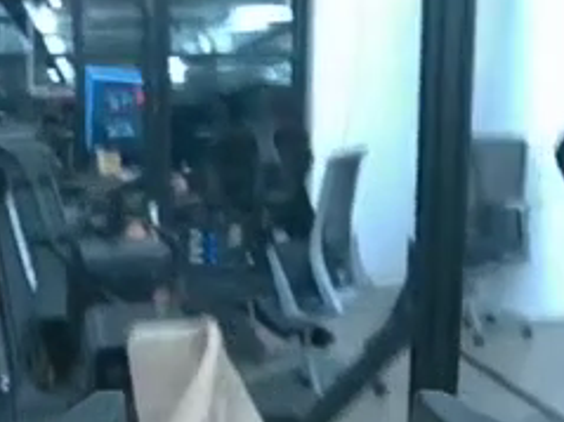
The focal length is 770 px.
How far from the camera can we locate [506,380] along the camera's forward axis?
3.506 metres

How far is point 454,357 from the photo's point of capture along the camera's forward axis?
2.283ft

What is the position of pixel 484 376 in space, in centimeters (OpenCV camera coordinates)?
(92.9, 76.7, 357.1)

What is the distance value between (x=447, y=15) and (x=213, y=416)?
50.1cm

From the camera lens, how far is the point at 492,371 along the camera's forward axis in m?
3.609

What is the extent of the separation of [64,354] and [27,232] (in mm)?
142

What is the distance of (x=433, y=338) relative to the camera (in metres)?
0.689

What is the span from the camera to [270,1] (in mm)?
4153

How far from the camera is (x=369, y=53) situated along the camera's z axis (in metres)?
4.081

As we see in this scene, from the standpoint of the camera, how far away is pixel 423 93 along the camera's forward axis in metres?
0.675

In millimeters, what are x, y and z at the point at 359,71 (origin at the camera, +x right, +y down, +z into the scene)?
(385, -702, 4080)

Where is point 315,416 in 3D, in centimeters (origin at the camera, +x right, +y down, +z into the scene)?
(2.9, 18.3, 67.2)

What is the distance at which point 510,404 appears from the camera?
3.257 m

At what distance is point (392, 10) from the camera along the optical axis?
13.414 ft

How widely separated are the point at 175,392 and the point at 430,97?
0.467 meters
